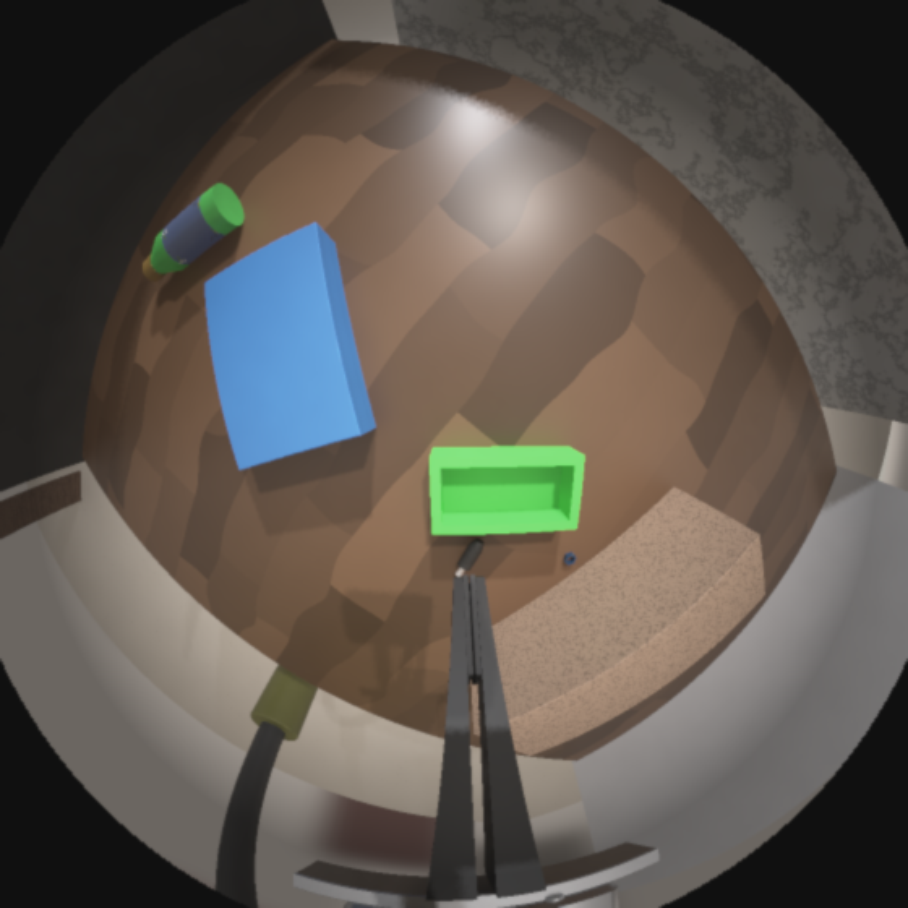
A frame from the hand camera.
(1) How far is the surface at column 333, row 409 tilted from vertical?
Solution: ~90 deg
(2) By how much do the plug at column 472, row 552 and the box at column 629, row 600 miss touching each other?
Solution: ~6.9 centimetres
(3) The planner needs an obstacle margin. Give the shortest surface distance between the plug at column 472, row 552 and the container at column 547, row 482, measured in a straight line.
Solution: ~1.7 centimetres
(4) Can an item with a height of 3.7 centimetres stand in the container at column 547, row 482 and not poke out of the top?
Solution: nope
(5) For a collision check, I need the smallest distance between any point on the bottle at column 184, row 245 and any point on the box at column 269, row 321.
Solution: ~5.5 centimetres
